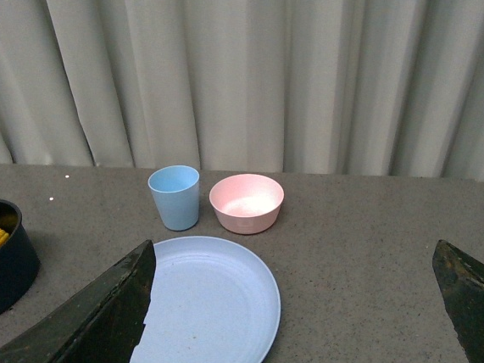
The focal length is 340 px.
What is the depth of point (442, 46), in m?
0.567
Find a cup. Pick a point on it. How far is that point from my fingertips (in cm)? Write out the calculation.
Where the fingertips would meet: pixel (286, 248), depth ≈ 10.0 cm
Cup: pixel (180, 194), depth ≈ 49.3 cm
Ahead = object depth - fingertip depth = 49.3 - 10.0 = 39.3 cm
Right of the fingertips ≈ -12.3 cm
Down from the fingertips ≈ 0.9 cm
Straight-line distance = √(ahead² + right² + down²) = √(39.3² + (-12.3)² + 0.9²) = 41.2 cm
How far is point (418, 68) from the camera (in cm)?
60.7
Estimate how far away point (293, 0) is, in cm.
55.2
